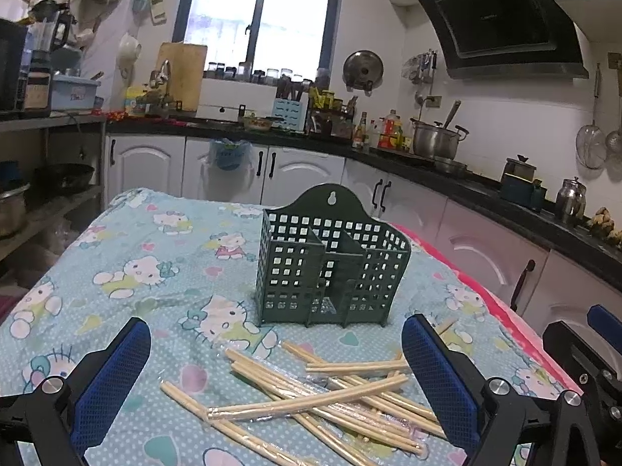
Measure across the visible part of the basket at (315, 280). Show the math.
Real span ≈ 17.7 cm
Opposite edges: (330, 323), (339, 184)
Span in pixels = √((339 − 330)² + (323 − 184)²) = 139 px
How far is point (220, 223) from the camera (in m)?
0.668
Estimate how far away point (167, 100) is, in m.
1.684
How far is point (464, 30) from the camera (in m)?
1.039
